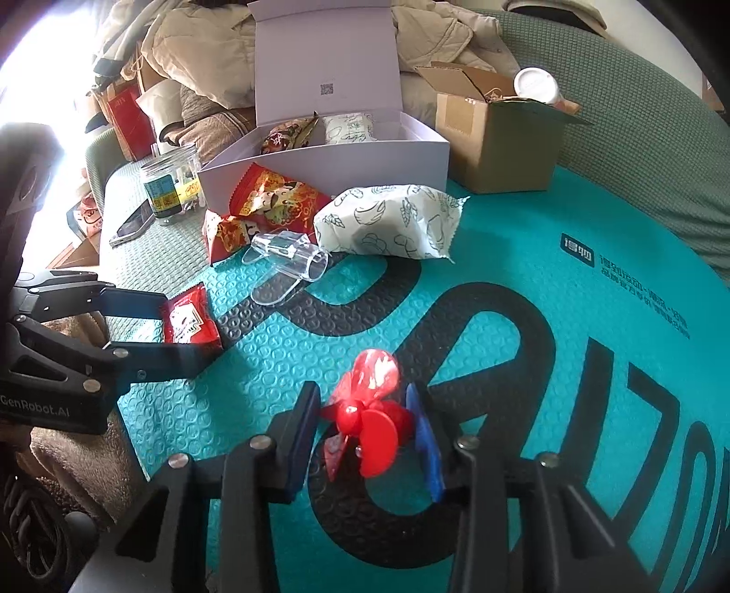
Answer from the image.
### Which of the spot at pixel (x=161, y=322) and the spot at pixel (x=209, y=362) is the camera farther from?
the spot at pixel (x=161, y=322)

### Which of the spot at pixel (x=422, y=251) and the spot at pixel (x=432, y=458) is the camera farther from?
the spot at pixel (x=422, y=251)

### Which of the spot at pixel (x=269, y=347) and the spot at pixel (x=411, y=447) is the camera farther from?
the spot at pixel (x=269, y=347)

### What's the depth to the spot at pixel (x=332, y=226)?
16.4 centimetres

